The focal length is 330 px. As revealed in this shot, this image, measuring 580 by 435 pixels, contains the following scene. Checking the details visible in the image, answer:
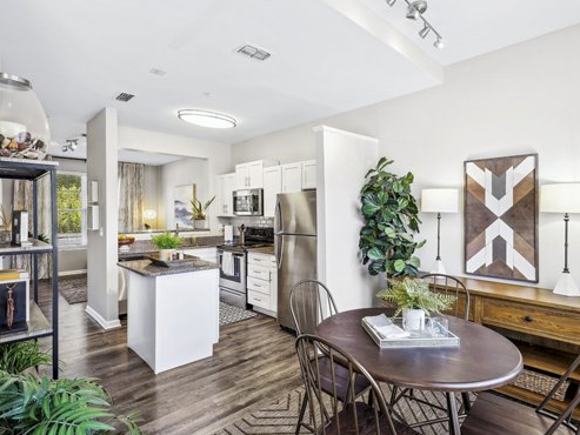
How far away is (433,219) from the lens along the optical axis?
349 centimetres

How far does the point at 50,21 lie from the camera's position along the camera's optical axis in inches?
89.3

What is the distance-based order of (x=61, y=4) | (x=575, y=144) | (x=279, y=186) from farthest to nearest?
(x=279, y=186), (x=575, y=144), (x=61, y=4)

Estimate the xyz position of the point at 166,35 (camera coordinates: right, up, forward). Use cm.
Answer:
(-91, 134, 244)

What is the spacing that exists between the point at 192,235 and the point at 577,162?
507 centimetres

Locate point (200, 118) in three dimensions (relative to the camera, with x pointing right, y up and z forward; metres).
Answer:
(-1.12, 1.24, 4.16)

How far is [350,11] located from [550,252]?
2465 mm

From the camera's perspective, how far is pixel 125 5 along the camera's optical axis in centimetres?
208

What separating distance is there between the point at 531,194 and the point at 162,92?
12.1 ft

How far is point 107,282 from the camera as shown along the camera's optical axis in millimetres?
4150

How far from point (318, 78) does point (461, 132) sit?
4.94 ft

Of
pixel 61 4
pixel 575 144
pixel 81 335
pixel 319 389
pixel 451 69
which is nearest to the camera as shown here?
pixel 319 389

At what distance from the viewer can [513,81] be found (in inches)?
114

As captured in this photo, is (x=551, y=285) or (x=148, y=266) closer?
(x=551, y=285)

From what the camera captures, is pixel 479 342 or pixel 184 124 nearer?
pixel 479 342

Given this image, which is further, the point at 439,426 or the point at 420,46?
the point at 420,46

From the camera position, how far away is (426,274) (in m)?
3.06

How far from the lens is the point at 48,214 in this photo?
7.08m

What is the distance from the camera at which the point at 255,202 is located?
204 inches

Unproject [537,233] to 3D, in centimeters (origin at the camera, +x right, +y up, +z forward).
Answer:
(208, -13, 278)

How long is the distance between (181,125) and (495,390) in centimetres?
481

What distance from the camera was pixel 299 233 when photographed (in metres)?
3.80

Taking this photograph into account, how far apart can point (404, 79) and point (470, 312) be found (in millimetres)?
2227
